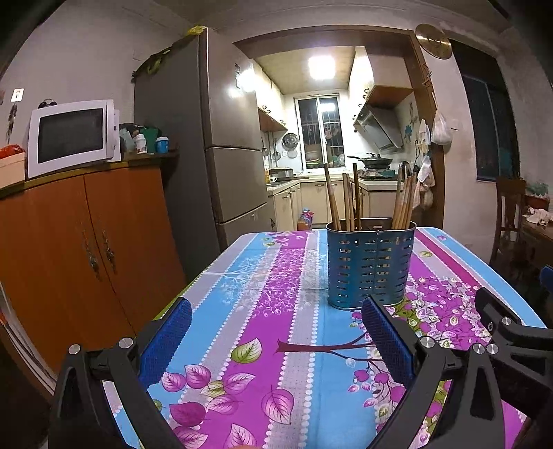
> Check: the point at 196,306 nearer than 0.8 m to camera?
Yes.
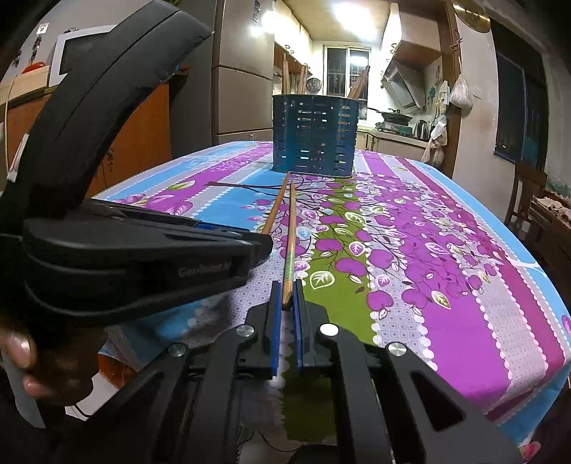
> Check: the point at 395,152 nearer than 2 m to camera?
Yes.
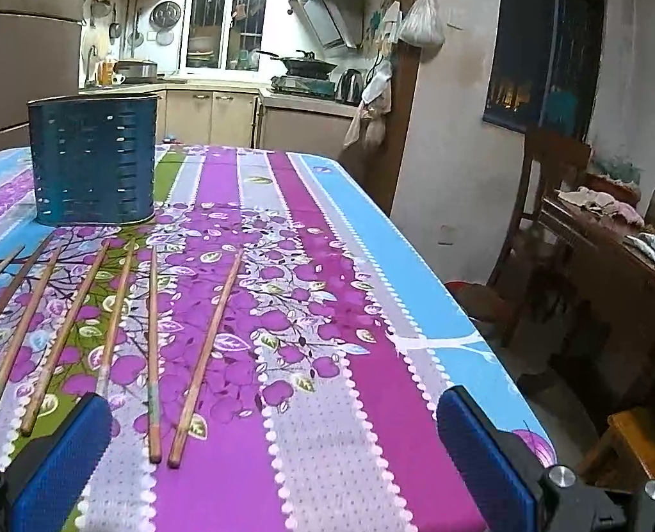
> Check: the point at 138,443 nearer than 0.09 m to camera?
No.
